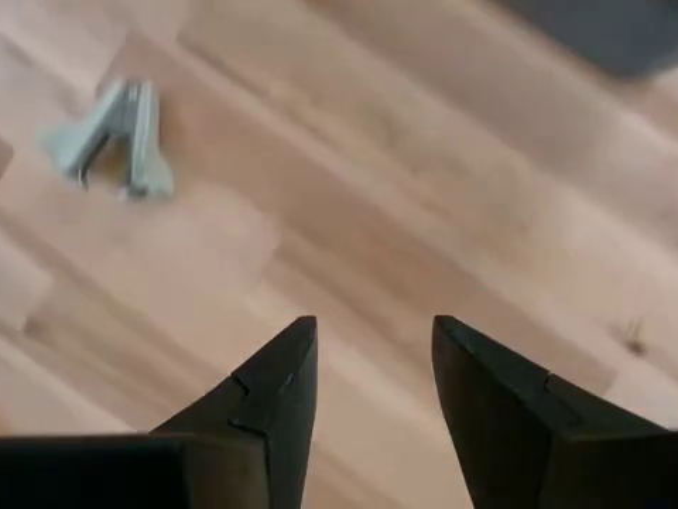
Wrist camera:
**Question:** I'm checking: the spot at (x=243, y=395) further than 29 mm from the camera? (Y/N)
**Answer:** Y

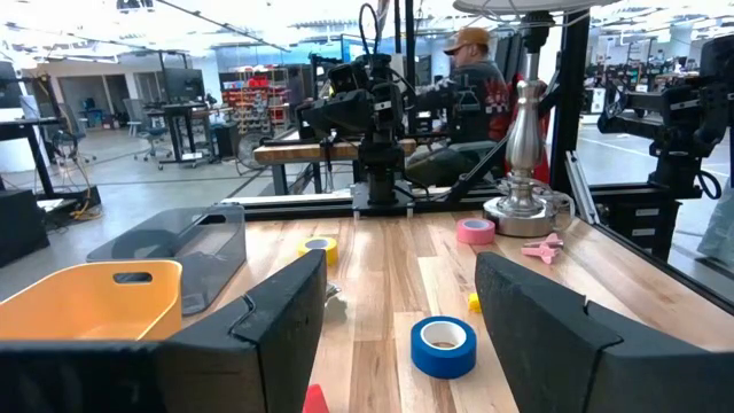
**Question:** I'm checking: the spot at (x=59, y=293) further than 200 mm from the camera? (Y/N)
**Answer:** Y

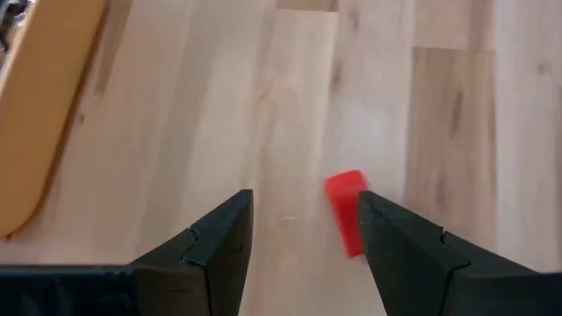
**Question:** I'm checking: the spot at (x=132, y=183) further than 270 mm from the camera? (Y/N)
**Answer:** N

